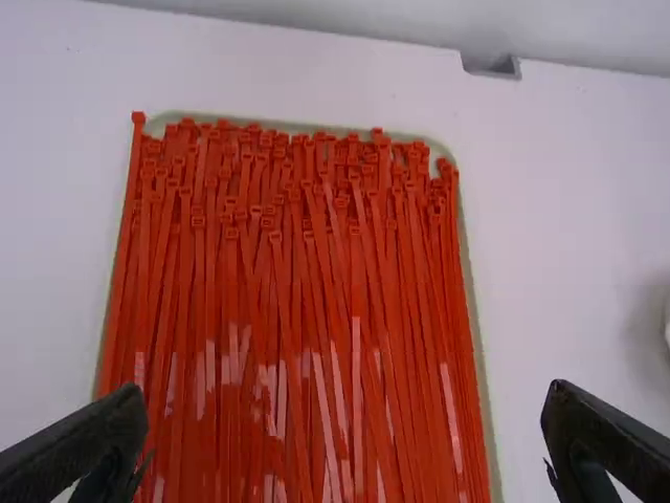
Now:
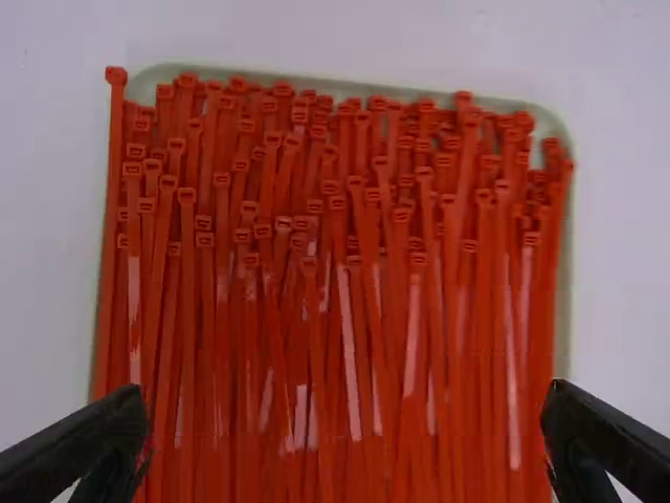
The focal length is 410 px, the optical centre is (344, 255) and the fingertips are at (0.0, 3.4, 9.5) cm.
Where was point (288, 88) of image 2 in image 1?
[257, 127]
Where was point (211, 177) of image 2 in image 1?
[203, 181]
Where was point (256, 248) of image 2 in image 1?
[236, 226]
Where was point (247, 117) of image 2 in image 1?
[229, 145]
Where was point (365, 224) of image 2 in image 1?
[316, 210]
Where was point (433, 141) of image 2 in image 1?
[359, 160]
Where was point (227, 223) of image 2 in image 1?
[214, 213]
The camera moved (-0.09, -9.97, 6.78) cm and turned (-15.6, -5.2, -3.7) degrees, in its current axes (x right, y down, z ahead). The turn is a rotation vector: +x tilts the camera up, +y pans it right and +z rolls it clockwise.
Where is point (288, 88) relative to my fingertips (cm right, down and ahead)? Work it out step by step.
Match in image 1: (257, 127)
Lens distortion: small
Corrected for the turn = (257, 127) rotated by (15.6, 5.2, 3.7) degrees = (300, -12)
Parallax in y = -12 - 88 = -100 px
Pixels from centre = -12 - 255 = -267 px
Depth = (focal length × move down - pixels from centre × move ahead) / parallax = (410 × (-9.97) - (-267) × 6.78) / (-100) = (-4087.7 - (-1810.26)) / (-100) = -2277.44 / (-100) = 22.8 cm
Right of the camera = (x - centre x) × depth / focal length = (288 - 344) × 22.8 / 410 = -3.1 cm
Down from the camera = (y - centre y) × depth / focal length = (88 - 255) × 22.8 / 410 = -9.3 cm
Offset = (right, down, depth) - fingertips = (-3.1, -9.3, 22.8) - (0.0, 3.4, 9.5) = (-3.1, -12.7, 13.3) cm
Would closing now pinch that exact spot? no
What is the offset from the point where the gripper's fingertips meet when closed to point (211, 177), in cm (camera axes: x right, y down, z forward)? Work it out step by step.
Match in image 1: (203, 181)
Lens distortion: small
Corrected for the turn = (203, 181) rotated by (15.6, 5.2, 3.7) degrees = (242, 52)
Parallax in y = 52 - 177 = -125 px
Pixels from centre = 52 - 255 = -203 px
Depth = (focal length × move down - pixels from centre × move ahead) / parallax = (410 × (-9.97) - (-203) × 6.78) / (-125) = (-4087.7 - (-1376.34)) / (-125) = -2711.36 / (-125) = 21.7 cm
Right of the camera = (x - centre x) × depth / focal length = (211 - 344) × 21.7 / 410 = -7.0 cm
Down from the camera = (y - centre y) × depth / focal length = (177 - 255) × 21.7 / 410 = -4.1 cm
Offset = (right, down, depth) - fingertips = (-7.0, -4.1, 21.7) - (0.0, 3.4, 9.5) = (-7.0, -7.5, 12.2) cm
Would closing now pinch that exact spot? no
